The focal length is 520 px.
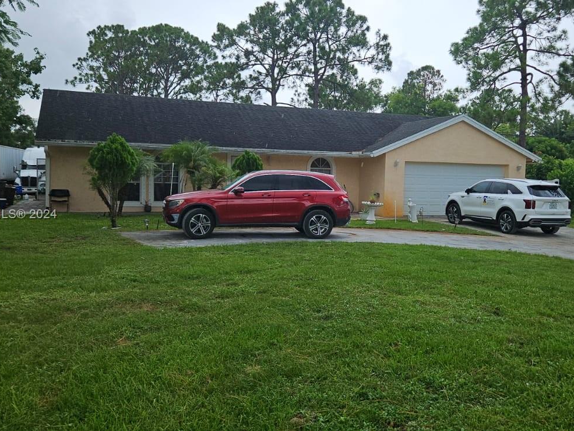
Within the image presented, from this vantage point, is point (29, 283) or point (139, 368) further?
point (29, 283)

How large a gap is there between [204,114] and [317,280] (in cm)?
1650

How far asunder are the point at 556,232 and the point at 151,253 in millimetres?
12278

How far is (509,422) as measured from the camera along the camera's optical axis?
9.49 feet

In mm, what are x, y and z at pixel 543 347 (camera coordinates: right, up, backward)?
(2087, -1071, -4027)

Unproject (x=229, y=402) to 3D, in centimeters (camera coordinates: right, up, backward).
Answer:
(-35, -115, -324)

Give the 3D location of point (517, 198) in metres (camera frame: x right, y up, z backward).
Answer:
(6.57, 0.50, -14.18)

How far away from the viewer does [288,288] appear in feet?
20.1

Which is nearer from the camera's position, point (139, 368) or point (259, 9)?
point (139, 368)

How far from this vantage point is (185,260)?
27.1 feet

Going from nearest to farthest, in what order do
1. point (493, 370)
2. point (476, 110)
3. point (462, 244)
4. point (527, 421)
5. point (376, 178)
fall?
point (527, 421) < point (493, 370) < point (462, 244) < point (376, 178) < point (476, 110)

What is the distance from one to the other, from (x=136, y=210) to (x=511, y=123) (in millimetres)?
19279

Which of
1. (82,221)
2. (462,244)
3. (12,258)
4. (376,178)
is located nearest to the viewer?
(12,258)

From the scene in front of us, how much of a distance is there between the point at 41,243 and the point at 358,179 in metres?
13.6

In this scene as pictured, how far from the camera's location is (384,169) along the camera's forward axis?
1886 centimetres

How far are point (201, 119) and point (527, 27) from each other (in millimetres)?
17410

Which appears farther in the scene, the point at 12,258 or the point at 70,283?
the point at 12,258

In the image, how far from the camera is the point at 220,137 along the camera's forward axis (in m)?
20.0

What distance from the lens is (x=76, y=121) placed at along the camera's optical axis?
1898 cm

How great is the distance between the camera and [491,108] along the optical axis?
2592 centimetres

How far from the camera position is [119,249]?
9.62 meters

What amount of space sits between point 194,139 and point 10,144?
2964 centimetres

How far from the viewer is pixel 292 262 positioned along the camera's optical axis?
8107 millimetres
